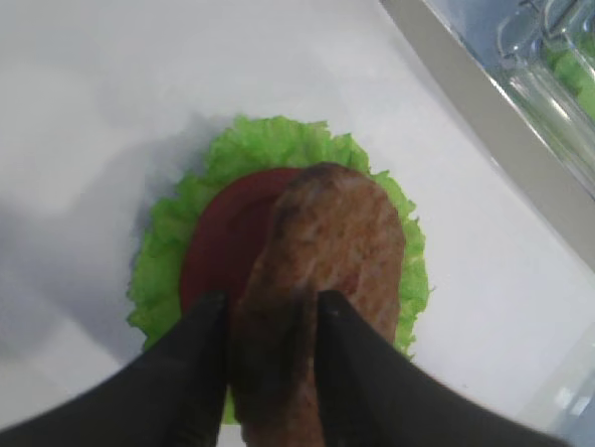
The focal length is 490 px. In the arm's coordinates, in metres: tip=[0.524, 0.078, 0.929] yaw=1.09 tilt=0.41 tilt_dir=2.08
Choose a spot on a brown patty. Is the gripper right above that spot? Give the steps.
Brown patty: pixel (334, 253)
Spot straight below the gripper: (275, 362)
Gap right in the image: about 0.015 m
Gap up in the image: about 0.026 m
Image right, in the arm's axes = (cos(yaw), sin(yaw)) = (cos(1.09), sin(1.09)) = (0.462, 0.887)
Image up, in the arm's axes = (-sin(yaw), cos(yaw)) = (-0.887, 0.462)
Move = gap right * image right + gap up * image up = 0.015 * (0.462, 0.887) + 0.026 * (-0.887, 0.462) = (-0.016, 0.025) m
New position = tip + move = (0.524, 0.078) + (-0.016, 0.025) = (0.508, 0.103) m
Distance to move = sqrt((-0.016)^2 + 0.025^2) = 0.030 m
Lined up (within 0.02 m)? 0.030 >= 0.02, so no
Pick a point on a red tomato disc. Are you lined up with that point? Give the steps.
Red tomato disc: pixel (224, 247)
Spot straight below the gripper: (275, 362)
Gap right in the image: about -0.006 m
Gap up in the image: about 0.024 m
Image right, in the arm's axes = (cos(yaw), sin(yaw)) = (cos(1.09), sin(1.09)) = (0.462, 0.887)
Image up, in the arm's axes = (-sin(yaw), cos(yaw)) = (-0.887, 0.462)
Move = gap right * image right + gap up * image up = -0.006 * (0.462, 0.887) + 0.024 * (-0.887, 0.462) = (-0.024, 0.006) m
New position = tip + move = (0.524, 0.078) + (-0.024, 0.006) = (0.500, 0.084) m
Distance to move = sqrt((-0.024)^2 + 0.006^2) = 0.025 m
Lined up (within 0.02 m)? 0.025 >= 0.02, so no
